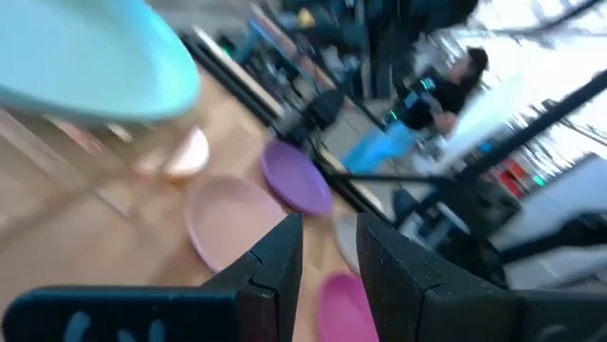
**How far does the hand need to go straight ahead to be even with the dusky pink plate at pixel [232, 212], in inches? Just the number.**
13.6

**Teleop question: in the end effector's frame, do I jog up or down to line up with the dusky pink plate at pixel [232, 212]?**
down

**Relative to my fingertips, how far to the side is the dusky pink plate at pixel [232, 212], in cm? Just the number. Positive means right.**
-12.8

